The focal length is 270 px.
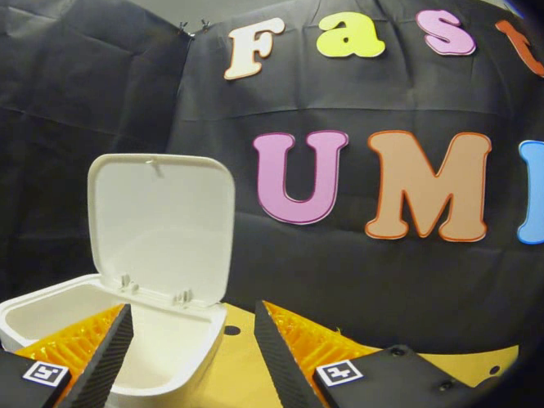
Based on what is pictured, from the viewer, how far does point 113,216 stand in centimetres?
33.1

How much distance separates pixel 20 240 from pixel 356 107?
1240mm

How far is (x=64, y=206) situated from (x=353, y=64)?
115.5 centimetres

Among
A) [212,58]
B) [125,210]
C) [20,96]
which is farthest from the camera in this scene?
[212,58]

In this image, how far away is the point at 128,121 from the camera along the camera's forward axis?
950 mm

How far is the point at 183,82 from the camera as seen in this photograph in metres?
1.11

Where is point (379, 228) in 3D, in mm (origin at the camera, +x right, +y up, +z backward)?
(298, -69, -689)

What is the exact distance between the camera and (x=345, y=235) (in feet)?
2.42

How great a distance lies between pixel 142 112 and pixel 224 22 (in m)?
0.66

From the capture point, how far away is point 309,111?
2.683 feet

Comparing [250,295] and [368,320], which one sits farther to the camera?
[250,295]

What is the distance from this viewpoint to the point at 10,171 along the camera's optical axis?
2.013ft

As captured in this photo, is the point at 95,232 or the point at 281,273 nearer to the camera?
the point at 95,232

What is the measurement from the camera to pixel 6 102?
55.5 cm

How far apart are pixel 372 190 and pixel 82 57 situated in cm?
115.1

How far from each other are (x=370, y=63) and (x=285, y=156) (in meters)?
0.46

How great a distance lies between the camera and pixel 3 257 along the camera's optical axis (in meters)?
0.59

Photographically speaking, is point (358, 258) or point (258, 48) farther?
point (258, 48)

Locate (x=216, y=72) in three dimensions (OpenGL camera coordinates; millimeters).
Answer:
(-194, 642, -1019)

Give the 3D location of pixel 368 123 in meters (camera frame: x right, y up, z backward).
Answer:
(0.296, 0.257, -0.723)

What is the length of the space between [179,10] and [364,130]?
4.254ft

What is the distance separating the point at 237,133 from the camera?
94.1cm

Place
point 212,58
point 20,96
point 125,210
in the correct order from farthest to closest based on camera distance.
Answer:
point 212,58 → point 20,96 → point 125,210
